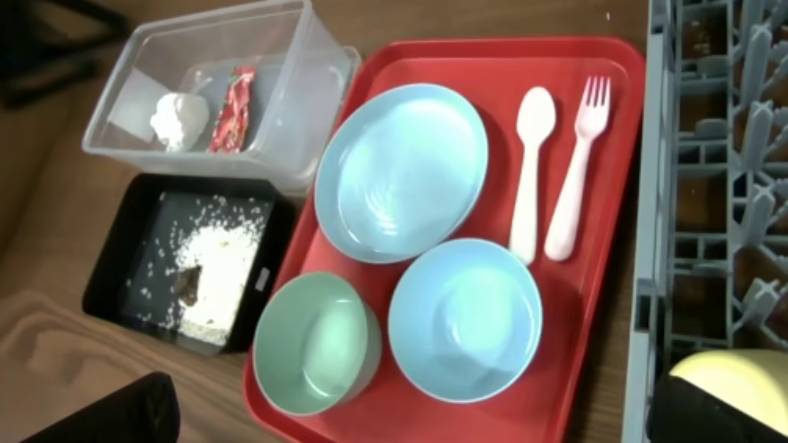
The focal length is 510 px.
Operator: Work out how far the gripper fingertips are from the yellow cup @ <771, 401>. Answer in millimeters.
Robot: about 205 mm
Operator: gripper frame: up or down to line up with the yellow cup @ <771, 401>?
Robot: down
